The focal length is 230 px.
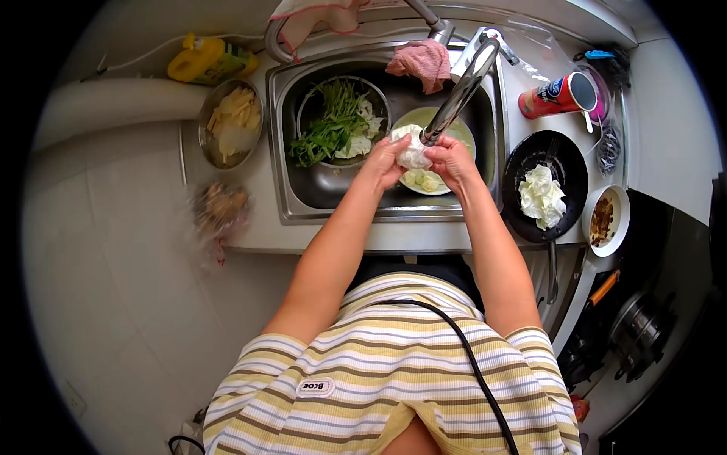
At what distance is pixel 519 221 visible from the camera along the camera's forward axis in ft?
1.551

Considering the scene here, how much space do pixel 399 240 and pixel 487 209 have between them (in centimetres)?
23.9

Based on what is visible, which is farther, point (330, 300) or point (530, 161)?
point (530, 161)

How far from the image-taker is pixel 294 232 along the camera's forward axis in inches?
24.28

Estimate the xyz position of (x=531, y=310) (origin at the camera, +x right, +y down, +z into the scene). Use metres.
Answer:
(0.236, 0.118, 0.277)

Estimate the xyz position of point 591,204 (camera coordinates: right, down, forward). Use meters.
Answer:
(0.533, -0.067, 0.377)

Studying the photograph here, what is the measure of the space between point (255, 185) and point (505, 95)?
671 millimetres

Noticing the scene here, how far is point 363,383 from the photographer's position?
0.599 ft

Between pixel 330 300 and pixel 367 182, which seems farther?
pixel 367 182

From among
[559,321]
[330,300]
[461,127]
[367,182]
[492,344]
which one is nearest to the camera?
[492,344]

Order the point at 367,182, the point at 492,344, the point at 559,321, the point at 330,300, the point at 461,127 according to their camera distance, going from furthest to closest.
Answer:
1. the point at 559,321
2. the point at 461,127
3. the point at 367,182
4. the point at 330,300
5. the point at 492,344

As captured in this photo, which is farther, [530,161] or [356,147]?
[356,147]

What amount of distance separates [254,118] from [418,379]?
610 mm

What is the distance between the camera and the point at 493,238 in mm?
330

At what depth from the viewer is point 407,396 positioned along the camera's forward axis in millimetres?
169

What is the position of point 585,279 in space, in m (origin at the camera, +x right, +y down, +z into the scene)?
(0.691, 0.154, 0.509)

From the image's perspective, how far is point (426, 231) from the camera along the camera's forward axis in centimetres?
54.3

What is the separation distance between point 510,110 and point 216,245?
810 mm

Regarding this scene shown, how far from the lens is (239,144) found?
0.504 metres

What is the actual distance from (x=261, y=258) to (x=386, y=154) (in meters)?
0.743

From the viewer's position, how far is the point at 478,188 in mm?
356

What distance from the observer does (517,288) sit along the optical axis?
28.9 cm

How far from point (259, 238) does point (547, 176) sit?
764 millimetres
